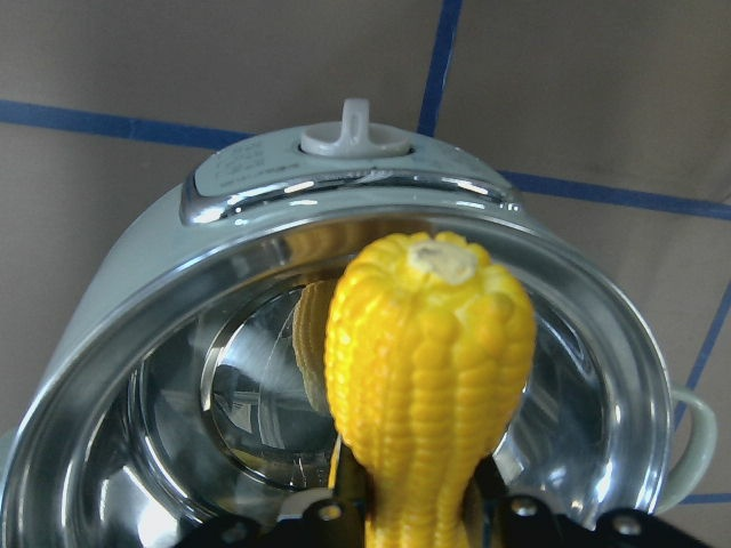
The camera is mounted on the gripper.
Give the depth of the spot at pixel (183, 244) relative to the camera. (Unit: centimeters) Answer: Approx. 15.7 centimeters.
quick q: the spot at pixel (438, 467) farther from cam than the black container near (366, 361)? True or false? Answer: Black container not found.
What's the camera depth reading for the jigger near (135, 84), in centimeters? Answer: Not in the image.
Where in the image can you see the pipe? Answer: No pipe visible.
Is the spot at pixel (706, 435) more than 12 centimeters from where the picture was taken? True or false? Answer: True.
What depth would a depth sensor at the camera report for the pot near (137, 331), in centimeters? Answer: Approx. 15.3 centimeters.
